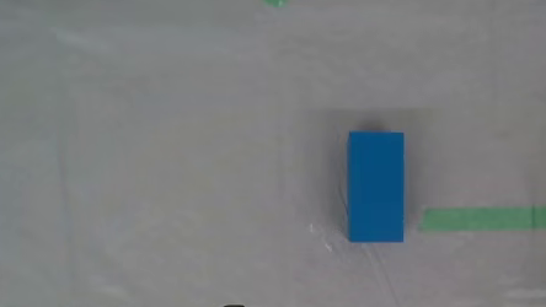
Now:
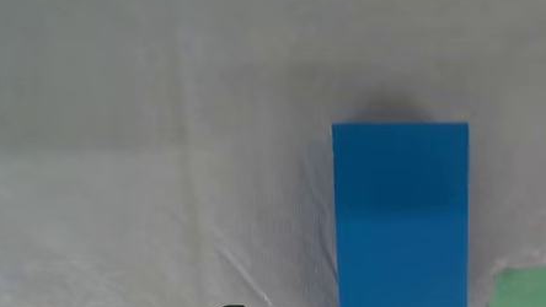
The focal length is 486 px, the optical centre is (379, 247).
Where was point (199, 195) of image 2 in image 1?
[284, 168]
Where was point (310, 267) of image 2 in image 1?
[333, 203]
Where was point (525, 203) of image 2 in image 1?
[435, 175]
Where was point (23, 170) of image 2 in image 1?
[205, 154]
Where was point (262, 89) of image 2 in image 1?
[315, 120]
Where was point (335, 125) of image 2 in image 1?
[349, 133]
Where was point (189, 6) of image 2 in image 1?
[285, 85]
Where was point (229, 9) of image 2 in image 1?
[302, 86]
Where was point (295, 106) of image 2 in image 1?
[329, 128]
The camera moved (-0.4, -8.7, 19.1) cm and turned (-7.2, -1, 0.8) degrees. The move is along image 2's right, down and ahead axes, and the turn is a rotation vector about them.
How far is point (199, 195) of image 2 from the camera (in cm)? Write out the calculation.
In image 1: (284, 168)
Lens distortion: small
Corrected for the turn = (284, 168) rotated by (7.2, 1, -0.8) degrees = (289, 105)
Shift in x = 289 - 199 = 90 px
Pixels from centre = 289 - 379 = -90 px
Depth = (focal length * move right - pixels from centre * move ahead) / shift = (486 * (-0.4) - (-90) * 19.1) / 90 = (-194.4 - (-1719)) / 90 = 1524.6 / 90 = 16.9 cm
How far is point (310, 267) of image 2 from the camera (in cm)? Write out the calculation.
In image 1: (333, 203)
Lens distortion: small
Corrected for the turn = (333, 203) rotated by (7.2, 1, -0.8) degrees = (340, 141)
Shift in y = 141 - 267 = -126 px
Pixels from centre = 141 - 247 = -106 px
Depth = (focal length * move down - pixels from centre * move ahead) / shift = (486 * (-8.7) - (-106) * 19.1) / (-126) = (-4228.2 - (-2024.6)) / (-126) = -2203.6 / (-126) = 17.5 cm
